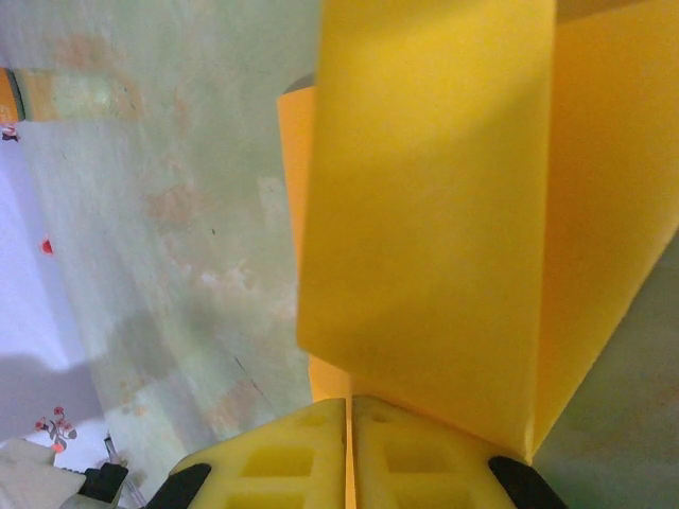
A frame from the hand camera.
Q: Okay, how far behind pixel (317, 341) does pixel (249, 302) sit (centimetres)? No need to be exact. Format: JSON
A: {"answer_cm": 3}
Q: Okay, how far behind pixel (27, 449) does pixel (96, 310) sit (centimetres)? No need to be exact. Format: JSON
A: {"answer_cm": 25}
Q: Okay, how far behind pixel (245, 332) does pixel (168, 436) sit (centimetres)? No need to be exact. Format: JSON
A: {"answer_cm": 14}
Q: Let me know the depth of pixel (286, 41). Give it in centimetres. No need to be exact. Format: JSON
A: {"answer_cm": 9}
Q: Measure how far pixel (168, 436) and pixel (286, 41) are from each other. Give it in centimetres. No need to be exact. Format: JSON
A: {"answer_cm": 27}
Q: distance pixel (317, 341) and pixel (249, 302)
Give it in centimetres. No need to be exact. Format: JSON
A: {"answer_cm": 4}
